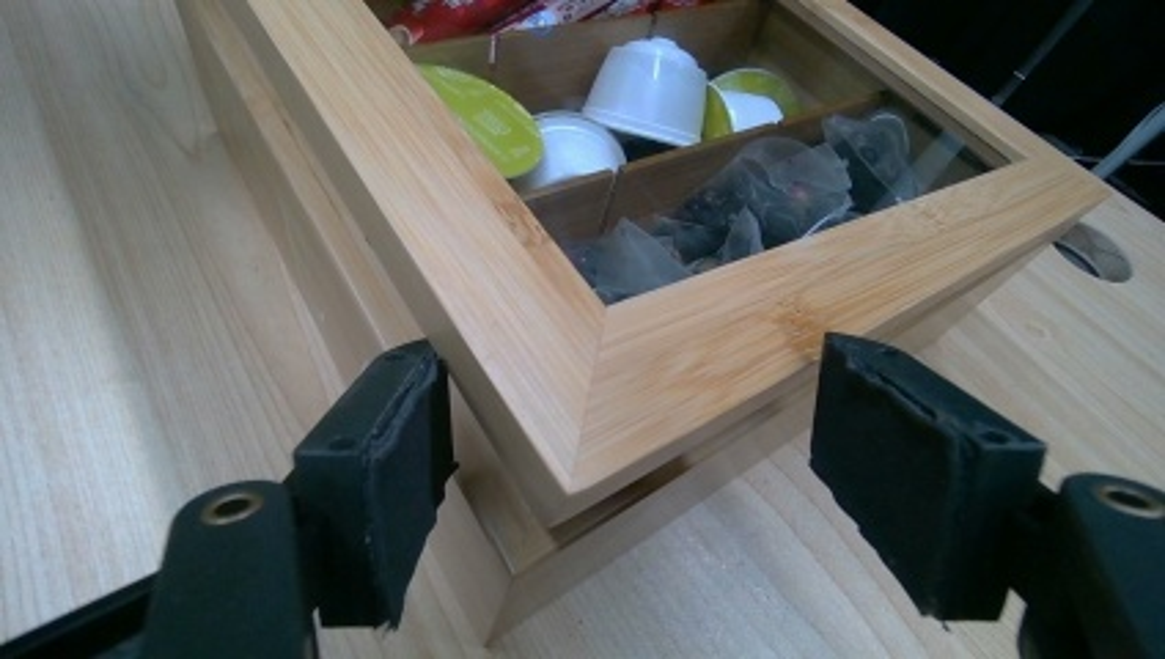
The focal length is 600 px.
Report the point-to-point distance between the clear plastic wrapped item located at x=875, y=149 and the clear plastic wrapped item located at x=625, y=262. Looks like 12cm.
